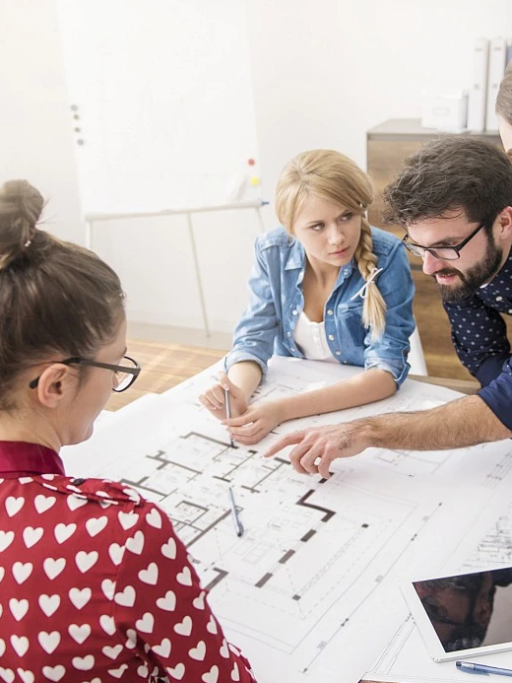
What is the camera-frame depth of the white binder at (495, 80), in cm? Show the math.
Edge pixels: (498, 38), (492, 133)
Real size across the view ≈ 32.9 cm
Size in the image = √((498 - 492)² + (133 - 38)²) = 95 px
Focal length ≈ 750 px
Depth = focal length × real size / size in the image = 750 × 32.9 / 95 = 259.7 cm
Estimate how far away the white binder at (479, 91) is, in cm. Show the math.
Edge pixels: (480, 38), (475, 132)
Real size across the view ≈ 33.3 cm
Size in the image = √((480 - 475)² + (132 - 38)²) = 94 px
Depth = focal length × real size / size in the image = 750 × 33.3 / 94 = 265.7 cm
